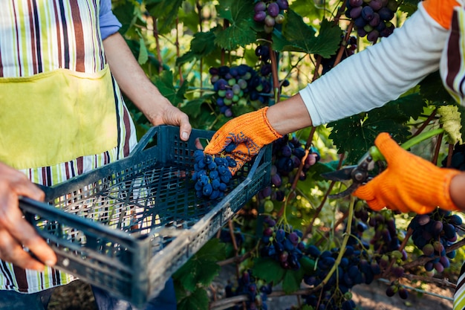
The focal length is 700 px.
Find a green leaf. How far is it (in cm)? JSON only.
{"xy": [307, 36], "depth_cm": 160.0}
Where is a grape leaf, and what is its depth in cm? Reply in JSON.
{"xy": [374, 125], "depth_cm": 151.8}
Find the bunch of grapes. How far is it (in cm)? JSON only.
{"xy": [242, 85], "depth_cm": 171.5}
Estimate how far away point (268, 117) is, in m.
1.420
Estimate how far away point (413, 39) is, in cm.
122.3
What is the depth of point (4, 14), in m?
1.244
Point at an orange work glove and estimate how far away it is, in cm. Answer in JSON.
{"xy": [407, 182], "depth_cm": 114.8}
